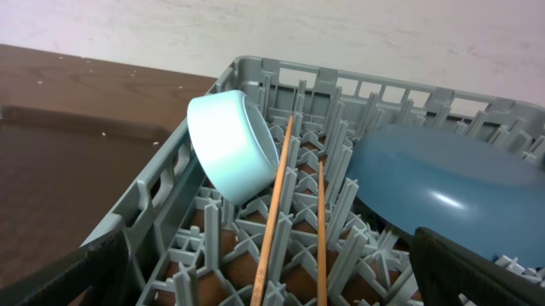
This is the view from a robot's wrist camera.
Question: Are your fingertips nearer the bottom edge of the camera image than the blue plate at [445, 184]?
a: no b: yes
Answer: b

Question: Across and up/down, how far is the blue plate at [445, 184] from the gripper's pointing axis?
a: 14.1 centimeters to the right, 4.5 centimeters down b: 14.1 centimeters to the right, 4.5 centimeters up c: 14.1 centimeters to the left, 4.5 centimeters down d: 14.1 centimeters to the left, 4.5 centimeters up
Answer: a

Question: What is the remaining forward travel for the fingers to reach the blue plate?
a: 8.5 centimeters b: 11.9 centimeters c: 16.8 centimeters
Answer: b

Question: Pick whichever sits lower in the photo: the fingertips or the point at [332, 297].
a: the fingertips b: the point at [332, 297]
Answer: b

